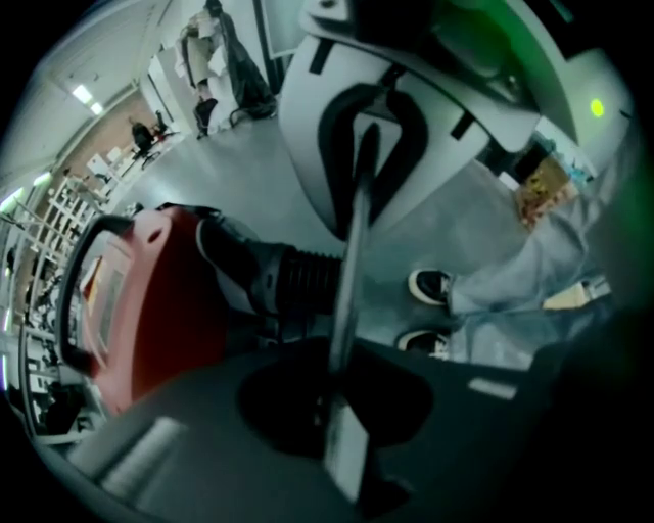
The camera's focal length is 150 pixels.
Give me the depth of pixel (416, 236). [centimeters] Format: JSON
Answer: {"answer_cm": 54.1}
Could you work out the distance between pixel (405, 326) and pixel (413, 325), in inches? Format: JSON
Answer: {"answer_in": 1.1}
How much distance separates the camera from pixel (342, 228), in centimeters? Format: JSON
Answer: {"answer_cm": 8.7}
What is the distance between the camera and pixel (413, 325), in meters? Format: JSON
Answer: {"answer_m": 0.423}
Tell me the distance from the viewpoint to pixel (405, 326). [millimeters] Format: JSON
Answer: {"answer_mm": 423}
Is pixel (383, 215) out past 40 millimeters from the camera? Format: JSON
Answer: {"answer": true}
